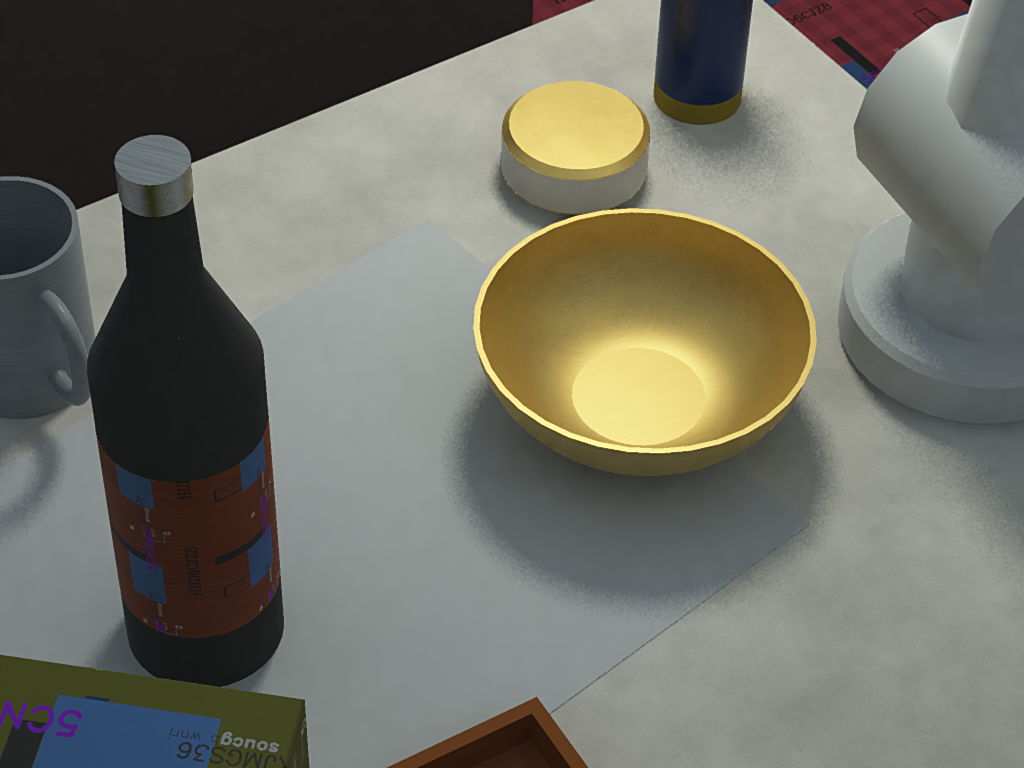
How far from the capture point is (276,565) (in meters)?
1.143

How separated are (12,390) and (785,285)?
0.406 m

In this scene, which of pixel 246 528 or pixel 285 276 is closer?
pixel 246 528

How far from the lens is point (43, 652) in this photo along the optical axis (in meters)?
1.174

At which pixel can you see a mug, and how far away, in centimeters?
(41, 301), 121.5 centimeters

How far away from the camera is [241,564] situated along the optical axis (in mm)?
1107

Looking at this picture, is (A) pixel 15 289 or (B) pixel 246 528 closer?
(B) pixel 246 528

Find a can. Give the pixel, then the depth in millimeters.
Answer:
(575, 147), 1382 millimeters

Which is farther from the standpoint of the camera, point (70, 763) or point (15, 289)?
point (15, 289)

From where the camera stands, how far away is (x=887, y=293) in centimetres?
130.6

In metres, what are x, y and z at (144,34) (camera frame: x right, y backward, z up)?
(-0.244, -1.620, 0.232)

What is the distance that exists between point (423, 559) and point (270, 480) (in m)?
0.142

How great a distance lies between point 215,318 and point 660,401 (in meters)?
0.340

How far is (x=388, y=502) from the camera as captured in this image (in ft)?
4.081

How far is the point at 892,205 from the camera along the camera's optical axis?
1406mm

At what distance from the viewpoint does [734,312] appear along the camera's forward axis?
1.312 metres

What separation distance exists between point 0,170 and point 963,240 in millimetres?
706

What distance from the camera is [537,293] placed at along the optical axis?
1.309 metres

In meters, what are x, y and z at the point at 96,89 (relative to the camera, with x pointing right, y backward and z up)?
(-0.277, -1.627, 0.196)
